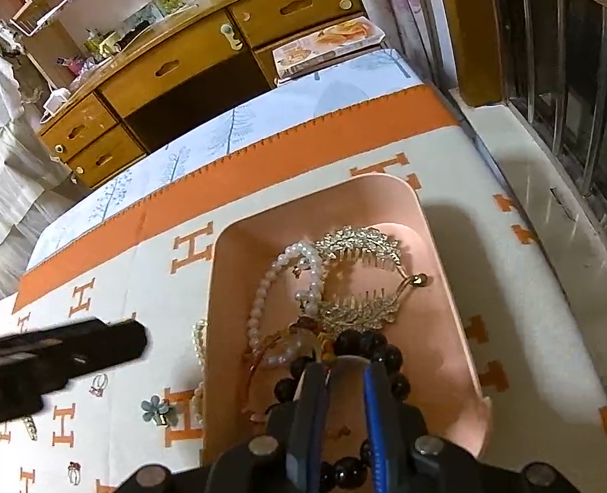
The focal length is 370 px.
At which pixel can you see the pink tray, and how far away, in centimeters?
[427, 330], 18.9 centimeters

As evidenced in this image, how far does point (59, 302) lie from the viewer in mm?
390

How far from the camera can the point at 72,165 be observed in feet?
3.929

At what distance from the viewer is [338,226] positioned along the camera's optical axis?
242 millimetres

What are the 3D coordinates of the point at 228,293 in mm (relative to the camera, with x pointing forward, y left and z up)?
(224, 47, -28)

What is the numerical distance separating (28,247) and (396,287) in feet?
5.791

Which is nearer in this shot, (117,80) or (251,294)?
(251,294)

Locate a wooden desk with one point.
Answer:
(198, 45)

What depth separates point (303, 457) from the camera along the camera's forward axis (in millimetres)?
72

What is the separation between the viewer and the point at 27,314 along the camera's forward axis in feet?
1.392

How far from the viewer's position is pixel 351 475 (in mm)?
130

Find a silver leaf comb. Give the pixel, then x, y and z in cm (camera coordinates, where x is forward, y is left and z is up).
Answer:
(360, 249), at (22.7, -3.5, -0.2)

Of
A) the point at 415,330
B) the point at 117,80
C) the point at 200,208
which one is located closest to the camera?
the point at 415,330

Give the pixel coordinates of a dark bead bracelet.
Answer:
(366, 342)

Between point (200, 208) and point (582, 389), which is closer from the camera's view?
point (582, 389)

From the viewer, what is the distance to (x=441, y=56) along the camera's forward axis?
930mm

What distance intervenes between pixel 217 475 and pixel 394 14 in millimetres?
1103

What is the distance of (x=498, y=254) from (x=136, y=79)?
1.157m

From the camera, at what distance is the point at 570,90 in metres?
0.476

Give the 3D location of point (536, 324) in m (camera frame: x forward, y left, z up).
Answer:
(0.165, -0.123, -0.040)

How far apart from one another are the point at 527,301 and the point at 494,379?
0.049 metres
